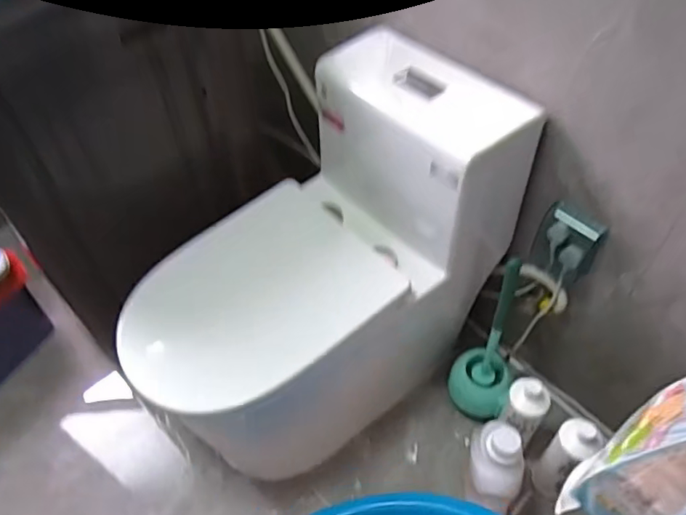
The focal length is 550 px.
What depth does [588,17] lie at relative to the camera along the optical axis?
2.428 feet

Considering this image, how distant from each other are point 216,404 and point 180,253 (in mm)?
306

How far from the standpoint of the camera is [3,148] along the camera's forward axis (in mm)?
862

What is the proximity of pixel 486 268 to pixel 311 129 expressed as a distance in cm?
48.6

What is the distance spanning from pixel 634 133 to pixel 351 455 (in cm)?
82.8

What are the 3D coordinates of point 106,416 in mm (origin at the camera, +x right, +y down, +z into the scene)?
(-565, 379, 1317)

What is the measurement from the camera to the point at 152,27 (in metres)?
0.879

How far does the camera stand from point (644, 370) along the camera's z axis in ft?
3.416

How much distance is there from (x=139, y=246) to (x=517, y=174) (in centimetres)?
72.6

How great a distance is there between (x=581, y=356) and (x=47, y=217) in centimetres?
109.3

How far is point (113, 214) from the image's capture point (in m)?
1.026

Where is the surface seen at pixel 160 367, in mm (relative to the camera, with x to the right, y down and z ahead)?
(-330, 199, 997)

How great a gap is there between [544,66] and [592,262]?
14.51 inches

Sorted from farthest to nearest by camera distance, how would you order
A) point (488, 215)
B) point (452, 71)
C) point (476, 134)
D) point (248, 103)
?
1. point (248, 103)
2. point (488, 215)
3. point (452, 71)
4. point (476, 134)

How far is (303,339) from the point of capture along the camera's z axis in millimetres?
1150

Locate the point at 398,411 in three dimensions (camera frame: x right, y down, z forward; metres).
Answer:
(0.125, 0.346, 1.240)

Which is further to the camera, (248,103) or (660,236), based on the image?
(248,103)

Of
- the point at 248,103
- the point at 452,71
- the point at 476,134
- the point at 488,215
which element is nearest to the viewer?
the point at 476,134

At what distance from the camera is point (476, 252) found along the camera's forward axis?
1.090 meters

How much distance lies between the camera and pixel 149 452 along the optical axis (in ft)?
3.954

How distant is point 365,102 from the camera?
93.8cm

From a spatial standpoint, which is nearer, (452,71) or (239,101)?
(452,71)
